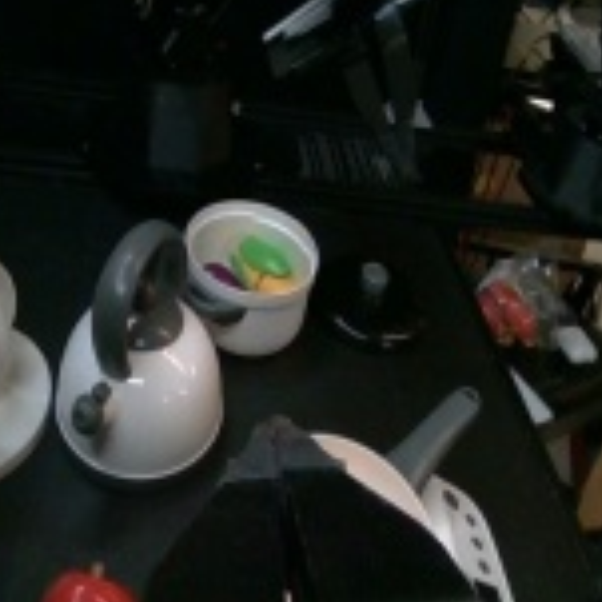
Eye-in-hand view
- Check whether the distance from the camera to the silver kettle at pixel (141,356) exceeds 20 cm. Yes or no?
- Yes
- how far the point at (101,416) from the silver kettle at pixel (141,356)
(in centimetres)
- 4.1 cm
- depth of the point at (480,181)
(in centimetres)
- 88.6 cm
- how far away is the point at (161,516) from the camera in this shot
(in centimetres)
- 39.7 cm
